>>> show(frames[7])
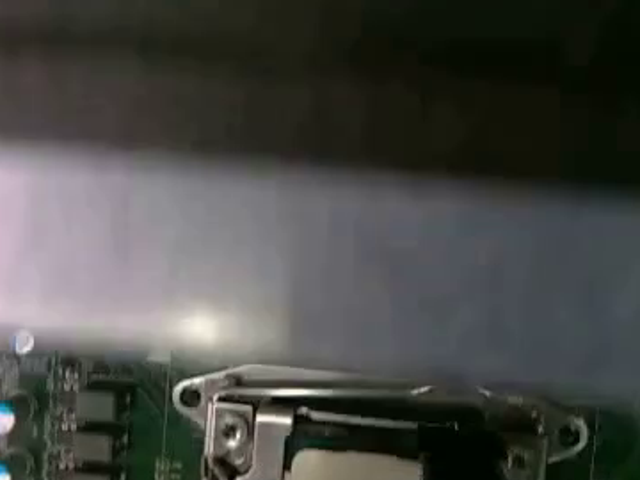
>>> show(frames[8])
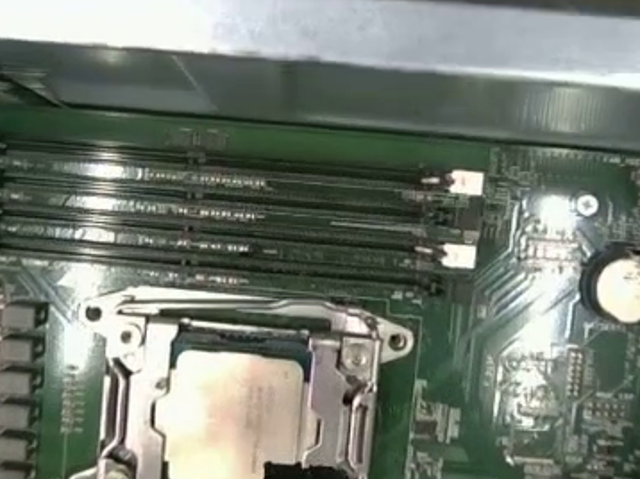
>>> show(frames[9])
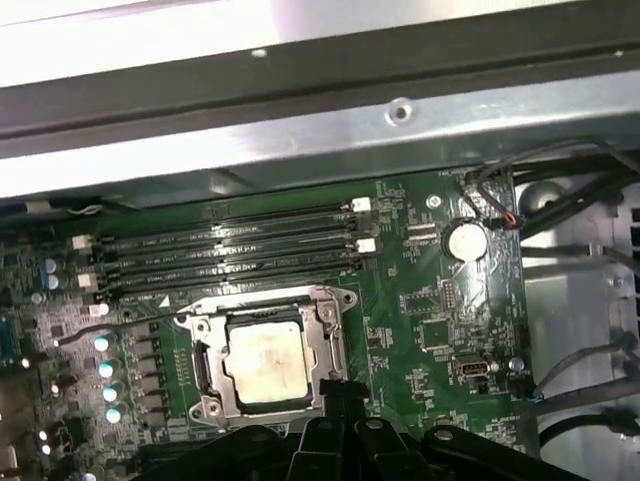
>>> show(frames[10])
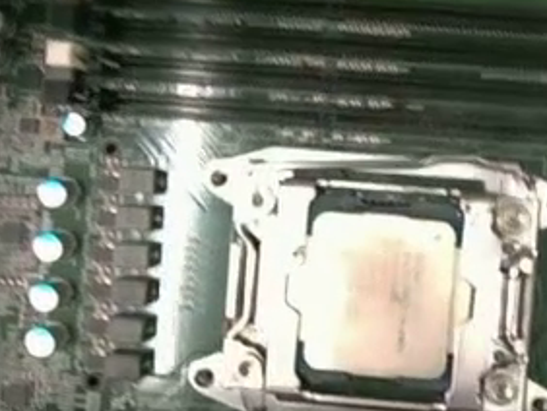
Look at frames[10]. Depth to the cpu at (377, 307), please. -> The camera is 20.8 centimeters from the cpu at (377, 307).
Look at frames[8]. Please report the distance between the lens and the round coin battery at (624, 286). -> Maybe 21.9 centimeters.
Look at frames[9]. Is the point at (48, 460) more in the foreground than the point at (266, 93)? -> No
